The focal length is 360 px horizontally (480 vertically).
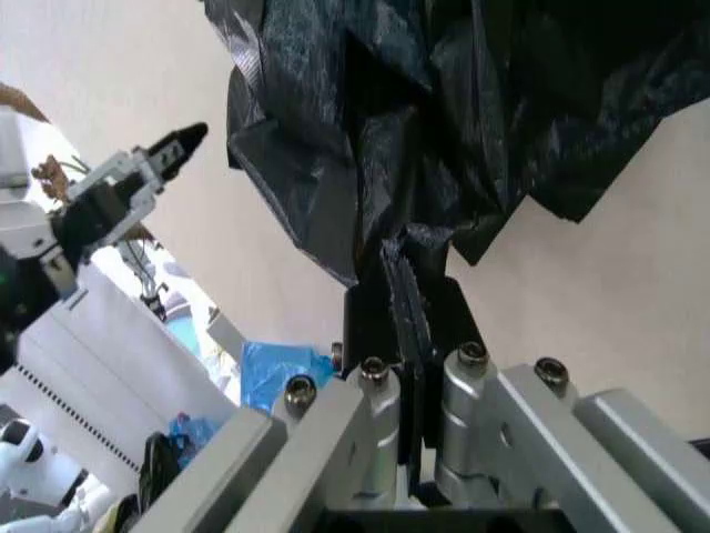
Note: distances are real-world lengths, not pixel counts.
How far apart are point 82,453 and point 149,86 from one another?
0.921 meters

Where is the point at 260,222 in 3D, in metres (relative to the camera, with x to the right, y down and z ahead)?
(-0.131, -0.053, 0.521)

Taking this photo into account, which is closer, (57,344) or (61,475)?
(57,344)

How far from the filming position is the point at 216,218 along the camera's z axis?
0.536 m

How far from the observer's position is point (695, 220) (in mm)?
325

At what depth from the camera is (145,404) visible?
101.1 cm

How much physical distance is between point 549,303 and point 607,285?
60 mm

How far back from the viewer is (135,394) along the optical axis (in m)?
1.006

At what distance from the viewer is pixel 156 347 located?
107.3 centimetres

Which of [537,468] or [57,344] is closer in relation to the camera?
[537,468]

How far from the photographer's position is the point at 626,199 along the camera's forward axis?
0.340 metres

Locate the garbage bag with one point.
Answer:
(444, 100)

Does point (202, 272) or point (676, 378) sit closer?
point (676, 378)

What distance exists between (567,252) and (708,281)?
12.1 cm

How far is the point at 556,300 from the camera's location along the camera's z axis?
0.425m

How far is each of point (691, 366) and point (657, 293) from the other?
88 mm

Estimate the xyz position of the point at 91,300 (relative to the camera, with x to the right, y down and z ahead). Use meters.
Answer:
(-0.730, 0.060, 1.009)

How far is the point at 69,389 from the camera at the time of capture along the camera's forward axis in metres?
0.945
